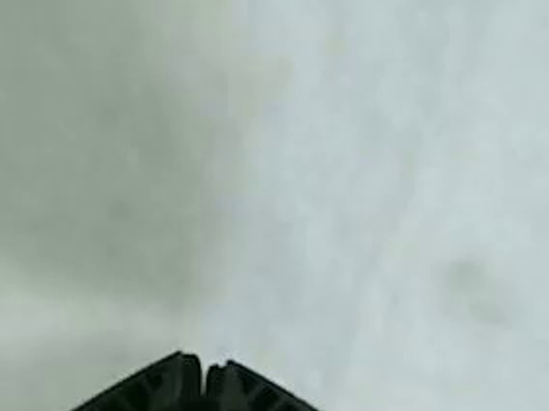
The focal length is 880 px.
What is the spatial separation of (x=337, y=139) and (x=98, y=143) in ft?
0.112

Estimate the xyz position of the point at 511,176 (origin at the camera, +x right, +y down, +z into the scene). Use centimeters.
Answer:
(3.4, -0.4, 13.0)

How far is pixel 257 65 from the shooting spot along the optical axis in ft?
0.402

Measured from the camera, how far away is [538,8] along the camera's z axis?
121 mm

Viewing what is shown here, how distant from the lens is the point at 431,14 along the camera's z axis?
0.121 metres

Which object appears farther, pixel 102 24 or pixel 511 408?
pixel 511 408

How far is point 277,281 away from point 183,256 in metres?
0.015

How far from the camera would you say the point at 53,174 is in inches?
5.01

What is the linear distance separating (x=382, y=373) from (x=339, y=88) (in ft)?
0.154

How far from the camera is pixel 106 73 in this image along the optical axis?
0.401 ft

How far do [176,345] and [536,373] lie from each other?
5.7 cm

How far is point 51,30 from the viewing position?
0.120m

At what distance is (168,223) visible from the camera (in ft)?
0.428

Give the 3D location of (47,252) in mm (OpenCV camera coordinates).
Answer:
(-34, 7, 132)

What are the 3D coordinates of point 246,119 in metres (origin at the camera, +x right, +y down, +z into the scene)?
(-0.004, -0.012, 0.125)

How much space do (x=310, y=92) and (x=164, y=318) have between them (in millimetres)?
42

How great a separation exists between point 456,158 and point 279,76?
0.028 metres

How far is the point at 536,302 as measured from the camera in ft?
0.451

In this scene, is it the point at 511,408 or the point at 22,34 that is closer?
the point at 22,34

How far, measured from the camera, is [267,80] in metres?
0.123
